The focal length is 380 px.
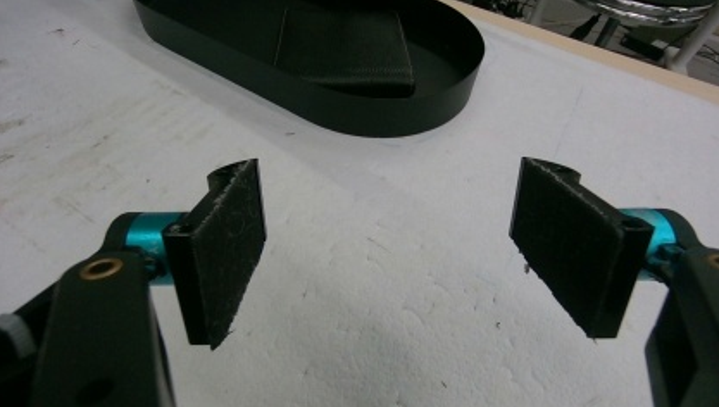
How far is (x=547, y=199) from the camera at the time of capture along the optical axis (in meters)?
0.10

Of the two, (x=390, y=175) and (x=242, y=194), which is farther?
(x=390, y=175)

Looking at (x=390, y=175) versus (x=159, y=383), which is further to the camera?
(x=390, y=175)

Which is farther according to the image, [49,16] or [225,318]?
[49,16]

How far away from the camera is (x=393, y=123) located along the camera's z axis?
22.9 centimetres

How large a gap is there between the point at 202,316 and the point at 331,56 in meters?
0.23

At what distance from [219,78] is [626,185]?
0.28 metres

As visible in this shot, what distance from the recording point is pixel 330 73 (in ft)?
0.83

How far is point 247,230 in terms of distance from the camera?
3.91 inches

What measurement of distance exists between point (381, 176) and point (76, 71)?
0.23 metres

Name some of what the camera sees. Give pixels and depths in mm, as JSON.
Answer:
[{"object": "tray", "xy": [373, 104], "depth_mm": 217}]

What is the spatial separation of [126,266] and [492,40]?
34.4 cm

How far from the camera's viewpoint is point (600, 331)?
0.262 ft

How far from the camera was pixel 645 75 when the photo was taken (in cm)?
31.5

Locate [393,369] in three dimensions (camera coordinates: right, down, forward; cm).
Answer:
(1.4, 6.7, 15.0)

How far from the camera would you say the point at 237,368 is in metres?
0.15

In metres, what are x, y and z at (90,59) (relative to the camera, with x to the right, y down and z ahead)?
(-0.197, -0.106, 0.272)

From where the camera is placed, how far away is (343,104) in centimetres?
22.1
